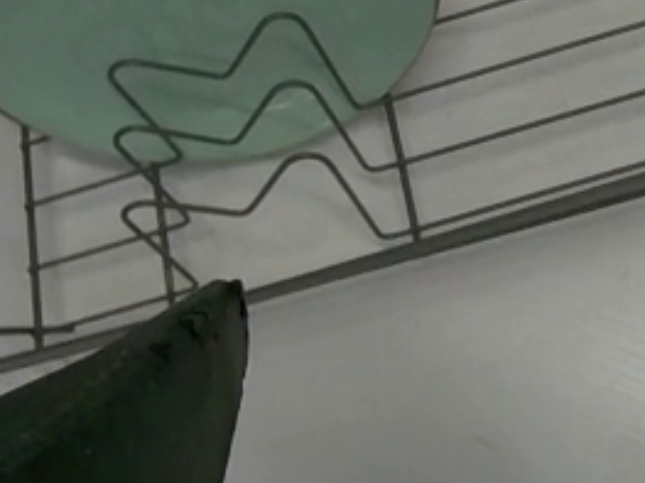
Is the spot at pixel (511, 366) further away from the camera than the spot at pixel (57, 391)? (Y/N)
Y
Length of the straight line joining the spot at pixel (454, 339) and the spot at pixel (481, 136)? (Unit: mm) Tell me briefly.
I'd say 88mm.
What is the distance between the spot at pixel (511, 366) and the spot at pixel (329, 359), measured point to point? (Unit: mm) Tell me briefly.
Approximately 77mm.
